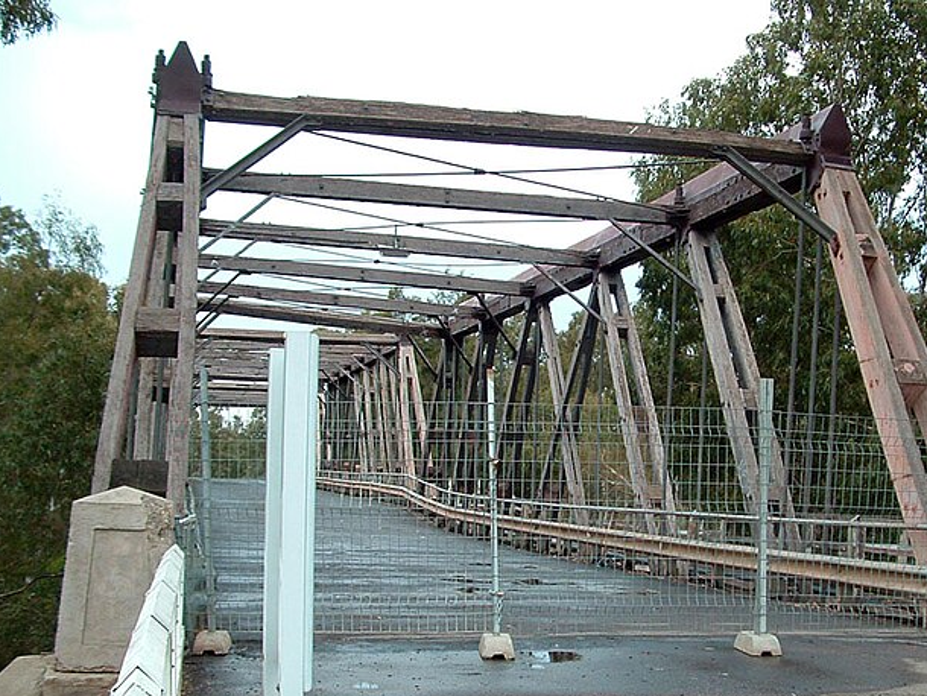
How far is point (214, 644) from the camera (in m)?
8.391
